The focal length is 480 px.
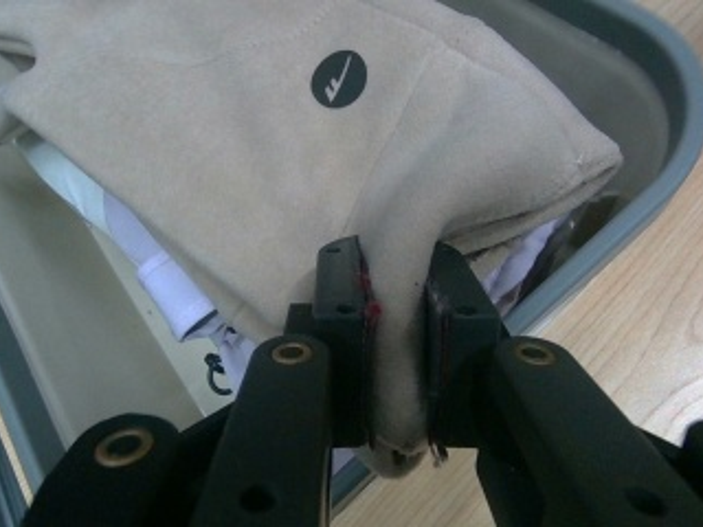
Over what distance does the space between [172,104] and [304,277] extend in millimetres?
56

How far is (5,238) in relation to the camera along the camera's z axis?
7.28 inches

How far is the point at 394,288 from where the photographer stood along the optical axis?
90 mm

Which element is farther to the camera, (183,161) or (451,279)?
(183,161)

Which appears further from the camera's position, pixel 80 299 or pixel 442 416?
pixel 80 299

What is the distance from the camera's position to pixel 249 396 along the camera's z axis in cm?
6.1

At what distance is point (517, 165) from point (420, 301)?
0.111ft

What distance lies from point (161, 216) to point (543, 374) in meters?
0.084

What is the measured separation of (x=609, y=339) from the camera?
0.176 m

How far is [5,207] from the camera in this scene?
202 mm

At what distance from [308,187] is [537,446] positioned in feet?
0.236

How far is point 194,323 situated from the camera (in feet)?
0.388

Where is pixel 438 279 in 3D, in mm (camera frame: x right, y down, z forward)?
(15, 3, 85)

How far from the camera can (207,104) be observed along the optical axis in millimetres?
116

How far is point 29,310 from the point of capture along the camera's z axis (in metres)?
0.163

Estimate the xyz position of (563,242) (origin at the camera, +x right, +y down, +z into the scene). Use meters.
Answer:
(0.045, -0.004, 0.102)

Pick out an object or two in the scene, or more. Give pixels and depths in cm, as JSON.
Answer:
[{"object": "round black logo", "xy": [337, 80], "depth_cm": 11.6}]
